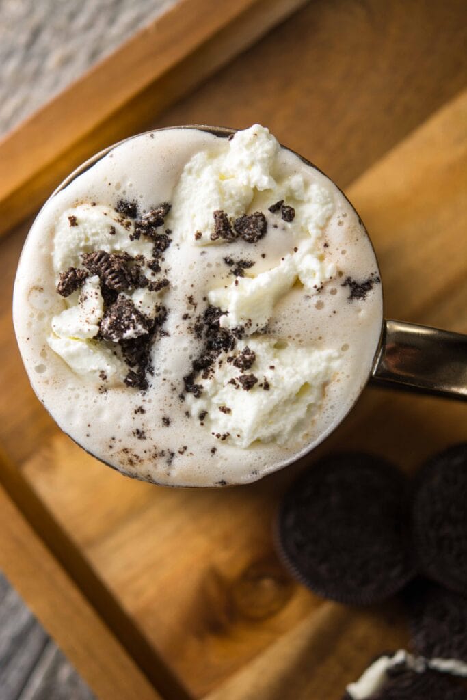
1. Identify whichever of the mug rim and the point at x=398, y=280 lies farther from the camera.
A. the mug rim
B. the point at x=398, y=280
B.
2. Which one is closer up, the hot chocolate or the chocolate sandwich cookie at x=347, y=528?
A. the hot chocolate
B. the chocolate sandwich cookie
A.
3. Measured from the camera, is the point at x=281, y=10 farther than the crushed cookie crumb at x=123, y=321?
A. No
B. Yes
B.
